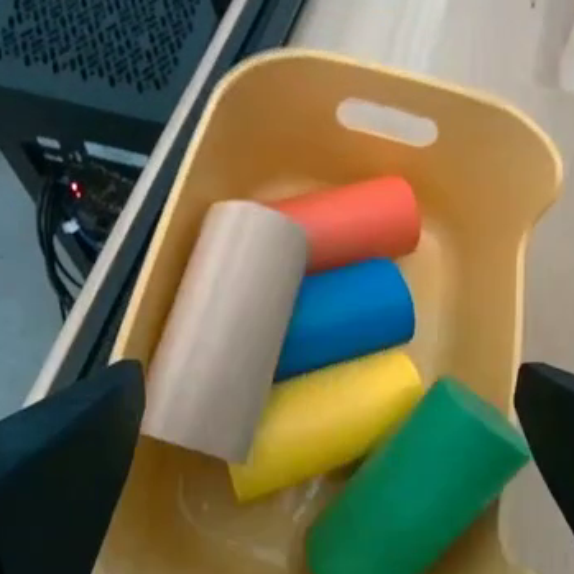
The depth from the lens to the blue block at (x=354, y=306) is 15.4 cm.
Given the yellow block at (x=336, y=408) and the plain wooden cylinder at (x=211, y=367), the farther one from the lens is the yellow block.
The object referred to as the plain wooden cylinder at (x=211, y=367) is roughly 6.0 cm long.
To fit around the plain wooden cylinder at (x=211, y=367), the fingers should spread 2.7 cm.
